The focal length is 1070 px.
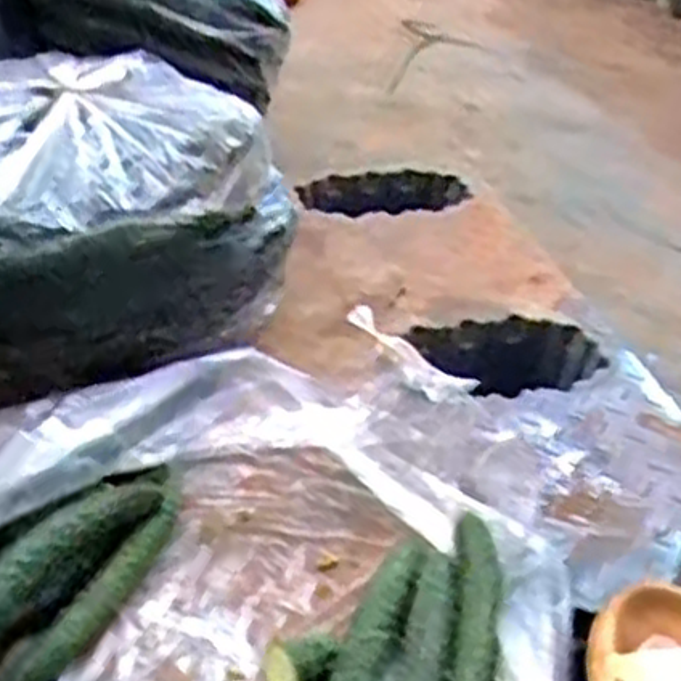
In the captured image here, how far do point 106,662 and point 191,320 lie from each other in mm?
385

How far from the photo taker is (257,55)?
144.8cm

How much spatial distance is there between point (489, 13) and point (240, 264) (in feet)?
4.85

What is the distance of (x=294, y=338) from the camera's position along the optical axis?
3.784 feet

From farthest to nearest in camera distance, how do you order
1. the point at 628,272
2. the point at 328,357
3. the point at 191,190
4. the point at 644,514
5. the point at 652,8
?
the point at 652,8 → the point at 628,272 → the point at 328,357 → the point at 191,190 → the point at 644,514

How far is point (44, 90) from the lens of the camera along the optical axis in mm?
1134

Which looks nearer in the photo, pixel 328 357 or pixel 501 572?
pixel 501 572

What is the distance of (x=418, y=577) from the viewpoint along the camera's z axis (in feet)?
2.68

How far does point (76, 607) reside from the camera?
786mm

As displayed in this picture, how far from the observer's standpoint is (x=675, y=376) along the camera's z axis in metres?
1.34

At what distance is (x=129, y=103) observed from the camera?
1091mm

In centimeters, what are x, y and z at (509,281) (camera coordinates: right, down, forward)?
(19.5, -6.8, 124.2)

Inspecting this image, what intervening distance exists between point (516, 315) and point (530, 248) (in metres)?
0.14

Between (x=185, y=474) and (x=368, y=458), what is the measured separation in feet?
0.55

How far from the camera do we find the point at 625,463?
994 millimetres

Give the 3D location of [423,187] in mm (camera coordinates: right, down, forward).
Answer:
(113, -211, 1469)

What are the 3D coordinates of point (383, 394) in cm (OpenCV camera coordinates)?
(3.6, 4.6, 91.9)

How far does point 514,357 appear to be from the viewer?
1.15 meters

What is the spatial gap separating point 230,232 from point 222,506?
286mm

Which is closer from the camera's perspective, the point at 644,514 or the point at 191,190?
the point at 644,514

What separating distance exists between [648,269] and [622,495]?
0.68 m

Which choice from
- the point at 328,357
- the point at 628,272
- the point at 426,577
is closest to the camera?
the point at 426,577

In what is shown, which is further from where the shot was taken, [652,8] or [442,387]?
[652,8]
